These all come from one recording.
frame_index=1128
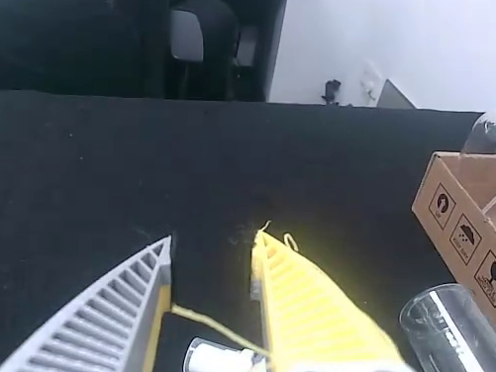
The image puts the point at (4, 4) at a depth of 61.8 cm.
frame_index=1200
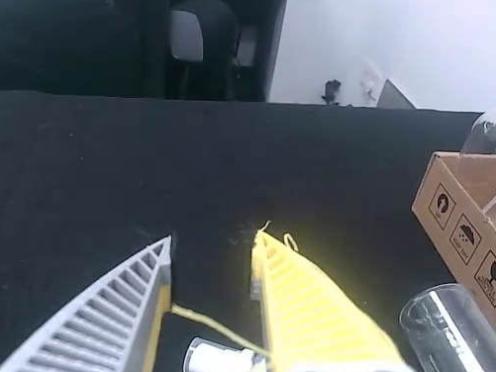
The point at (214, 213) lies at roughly 39.0 cm from the camera.
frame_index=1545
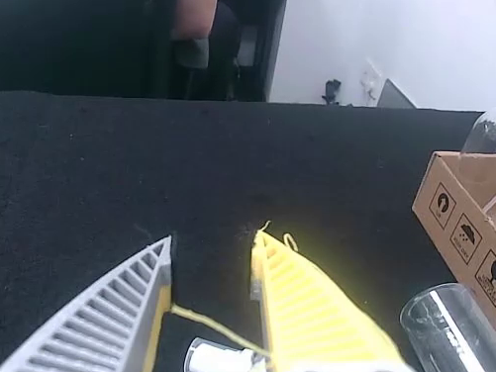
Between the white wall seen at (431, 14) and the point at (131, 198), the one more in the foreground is the point at (131, 198).
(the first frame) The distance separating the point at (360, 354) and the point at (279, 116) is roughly 46.6 cm.
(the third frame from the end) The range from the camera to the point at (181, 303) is 31.2 cm.
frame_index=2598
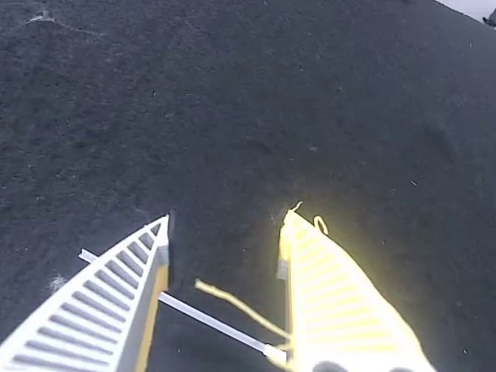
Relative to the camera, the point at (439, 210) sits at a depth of 28.0 cm.
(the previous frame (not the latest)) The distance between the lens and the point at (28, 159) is 42.3 cm.
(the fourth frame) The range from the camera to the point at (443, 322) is 24.0 cm.
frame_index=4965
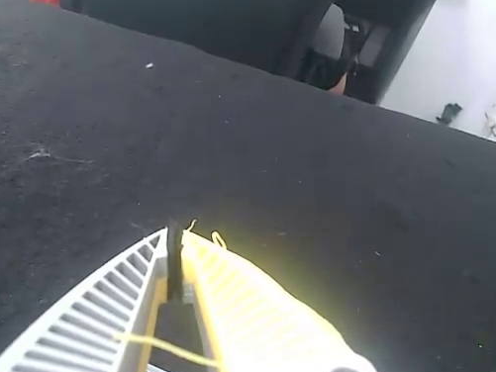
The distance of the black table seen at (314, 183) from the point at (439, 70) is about 162.3 cm.
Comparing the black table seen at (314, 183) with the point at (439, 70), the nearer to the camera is the black table seen at (314, 183).
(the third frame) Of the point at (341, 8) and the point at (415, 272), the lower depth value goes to the point at (415, 272).
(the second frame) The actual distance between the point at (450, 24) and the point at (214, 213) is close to 99.8 cm.
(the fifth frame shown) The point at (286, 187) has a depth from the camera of 35.4 cm.
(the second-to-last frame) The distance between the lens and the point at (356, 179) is 27.3 cm.
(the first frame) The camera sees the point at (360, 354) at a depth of 8.8 cm.
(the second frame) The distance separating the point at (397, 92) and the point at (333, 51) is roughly 40.8 cm.
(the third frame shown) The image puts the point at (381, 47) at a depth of 140.8 cm.
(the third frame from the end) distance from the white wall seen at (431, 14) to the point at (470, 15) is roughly 14.3 cm
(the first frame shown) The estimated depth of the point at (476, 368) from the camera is 25.0 cm.
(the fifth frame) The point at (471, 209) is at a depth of 39.9 cm.
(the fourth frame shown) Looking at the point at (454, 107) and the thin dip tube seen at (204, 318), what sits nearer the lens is the thin dip tube seen at (204, 318).
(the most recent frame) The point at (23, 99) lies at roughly 37.0 cm from the camera.
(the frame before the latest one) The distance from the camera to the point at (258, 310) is 21.2 cm.
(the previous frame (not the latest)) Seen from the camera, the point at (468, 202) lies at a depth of 29.2 cm.
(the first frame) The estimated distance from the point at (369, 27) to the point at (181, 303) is 139.9 cm.
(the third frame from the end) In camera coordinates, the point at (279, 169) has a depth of 45.2 cm.
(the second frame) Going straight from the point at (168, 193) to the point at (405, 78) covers 110.8 cm.
